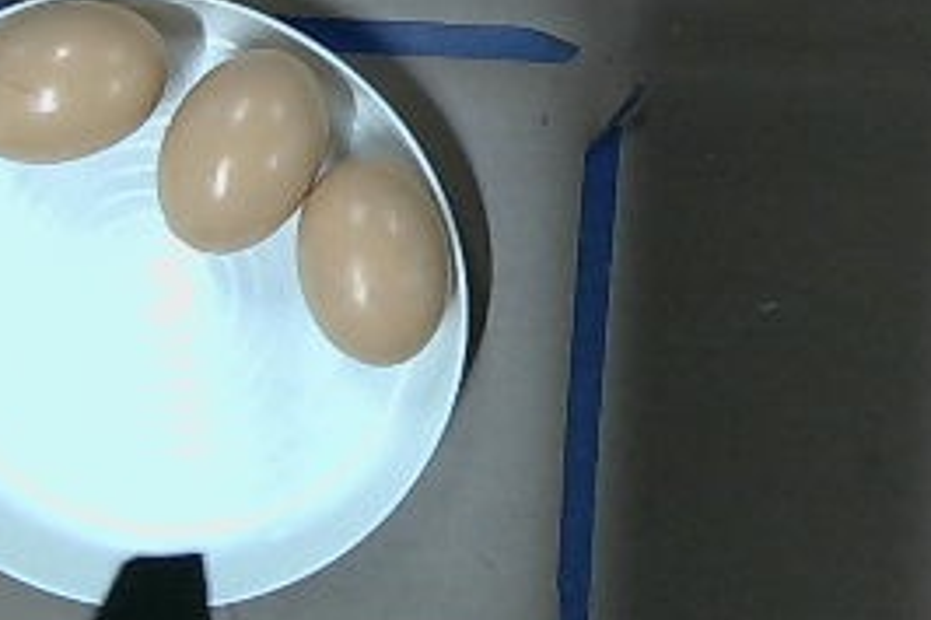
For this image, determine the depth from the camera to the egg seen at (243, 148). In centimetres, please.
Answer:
Close to 42 centimetres.
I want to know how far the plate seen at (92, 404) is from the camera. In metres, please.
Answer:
Its depth is about 0.47 metres.
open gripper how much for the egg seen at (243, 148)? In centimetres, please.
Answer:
6 centimetres, roughly.
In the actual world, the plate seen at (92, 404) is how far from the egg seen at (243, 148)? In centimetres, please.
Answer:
Straight line: 11 centimetres.
